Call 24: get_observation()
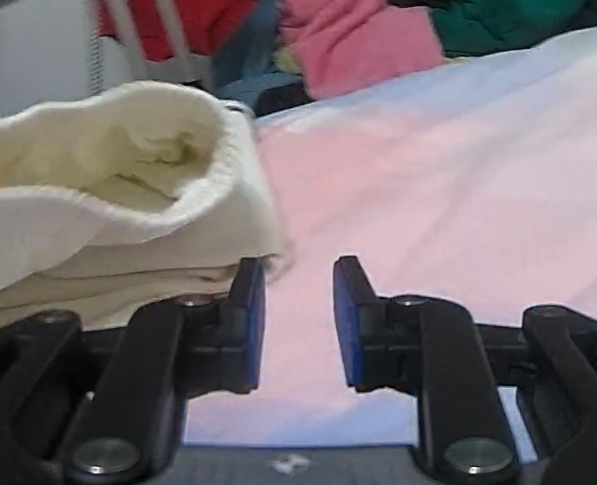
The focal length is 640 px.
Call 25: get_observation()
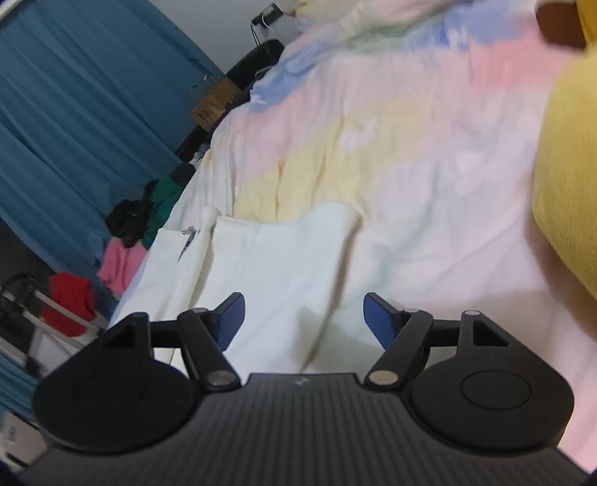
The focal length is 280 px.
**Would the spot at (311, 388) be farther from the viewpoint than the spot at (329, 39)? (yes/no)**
no

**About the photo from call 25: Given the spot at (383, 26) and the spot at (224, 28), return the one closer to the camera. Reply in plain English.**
It's the spot at (383, 26).

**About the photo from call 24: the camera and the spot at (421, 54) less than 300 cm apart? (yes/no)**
yes

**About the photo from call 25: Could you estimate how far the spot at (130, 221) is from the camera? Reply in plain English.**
About 121 cm.

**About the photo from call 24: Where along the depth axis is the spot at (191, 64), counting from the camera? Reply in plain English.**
Roughly 144 cm from the viewpoint.

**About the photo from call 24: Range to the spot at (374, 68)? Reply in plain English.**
It's about 131 cm away.

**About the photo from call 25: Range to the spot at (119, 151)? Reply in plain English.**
139 cm from the camera.

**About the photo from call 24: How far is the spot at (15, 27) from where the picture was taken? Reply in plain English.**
Roughly 175 cm.

